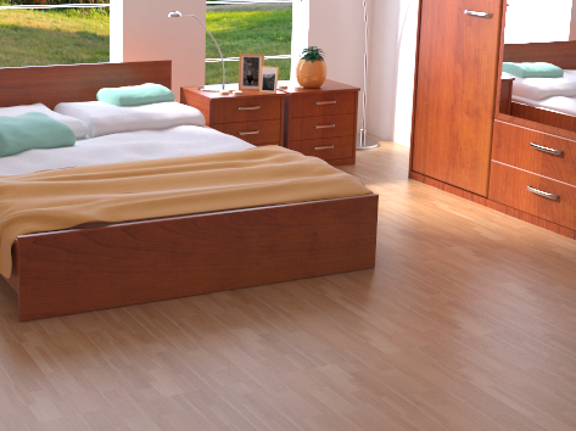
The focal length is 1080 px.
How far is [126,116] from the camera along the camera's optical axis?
16.8 feet

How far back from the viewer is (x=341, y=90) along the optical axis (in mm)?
5806

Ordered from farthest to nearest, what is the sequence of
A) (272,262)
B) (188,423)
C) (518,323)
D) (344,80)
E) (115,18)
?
(344,80) → (115,18) → (272,262) → (518,323) → (188,423)

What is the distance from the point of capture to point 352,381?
10.7 ft

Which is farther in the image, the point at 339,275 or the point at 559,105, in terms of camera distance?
the point at 559,105

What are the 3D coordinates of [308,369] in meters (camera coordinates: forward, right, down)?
(3.33, 0.06, 0.47)

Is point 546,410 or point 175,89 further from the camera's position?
point 175,89

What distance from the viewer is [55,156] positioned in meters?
4.55

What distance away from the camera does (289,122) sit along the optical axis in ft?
18.7

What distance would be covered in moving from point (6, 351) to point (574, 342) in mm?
1830

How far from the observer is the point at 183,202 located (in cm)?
391

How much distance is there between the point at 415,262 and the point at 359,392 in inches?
49.6

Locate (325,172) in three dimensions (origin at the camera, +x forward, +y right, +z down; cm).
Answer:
(438, 15, -18)

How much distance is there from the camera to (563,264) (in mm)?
4418

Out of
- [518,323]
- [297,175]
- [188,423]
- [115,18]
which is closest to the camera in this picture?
[188,423]

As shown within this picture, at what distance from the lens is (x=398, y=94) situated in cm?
651

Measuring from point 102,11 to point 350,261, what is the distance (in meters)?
4.32

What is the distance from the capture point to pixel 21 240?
11.5 feet

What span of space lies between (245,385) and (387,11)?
149 inches

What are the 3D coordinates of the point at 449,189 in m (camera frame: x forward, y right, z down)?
(5.45, 0.80, -0.13)

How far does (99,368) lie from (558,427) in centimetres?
133

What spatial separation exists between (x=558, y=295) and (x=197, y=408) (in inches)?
64.0

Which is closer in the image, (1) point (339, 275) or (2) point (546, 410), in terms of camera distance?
(2) point (546, 410)
